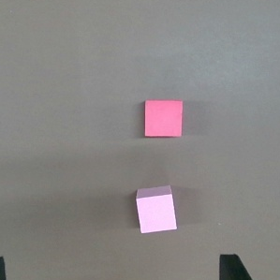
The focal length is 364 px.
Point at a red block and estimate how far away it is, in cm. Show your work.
Location: (163, 117)
Edges: (144, 119), (182, 119)
Size in the image = 182 - 144 = 38 px
True size ≈ 6.0 cm
Depth = focal length × true size / size in the image = 364 × 6.0 / 38 = 57.5 cm
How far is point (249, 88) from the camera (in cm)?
63.5
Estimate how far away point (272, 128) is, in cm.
63.8
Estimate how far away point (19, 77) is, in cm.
65.7
